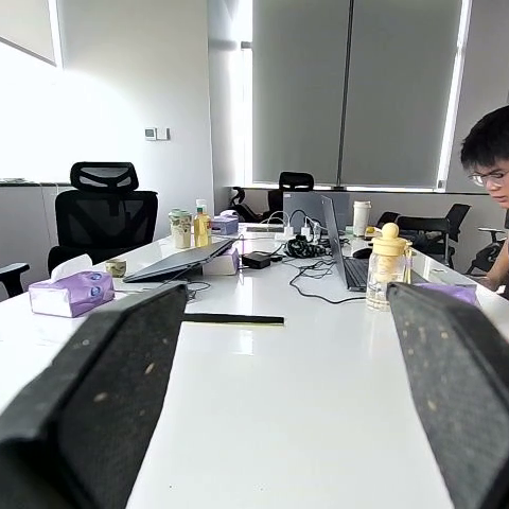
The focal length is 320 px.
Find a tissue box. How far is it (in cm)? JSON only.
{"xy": [76, 294], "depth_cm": 61.9}
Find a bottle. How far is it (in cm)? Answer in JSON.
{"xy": [390, 257], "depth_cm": 68.1}
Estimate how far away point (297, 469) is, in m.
0.310
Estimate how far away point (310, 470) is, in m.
0.309
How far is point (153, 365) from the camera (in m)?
0.080
